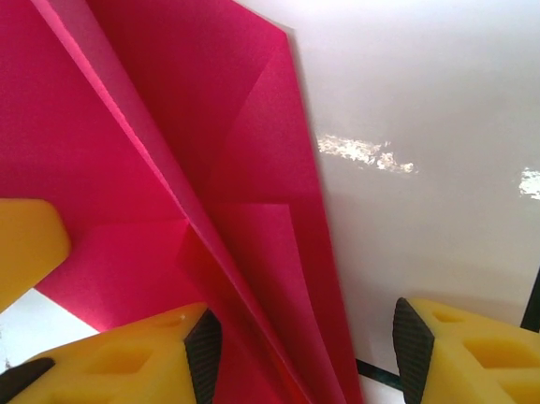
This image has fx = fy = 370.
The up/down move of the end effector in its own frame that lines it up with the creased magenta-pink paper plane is 4.2 centimeters up.
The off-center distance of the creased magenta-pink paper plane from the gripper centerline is 4.4 centimeters to the left.
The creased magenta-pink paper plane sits 10.6 centimeters from the camera.
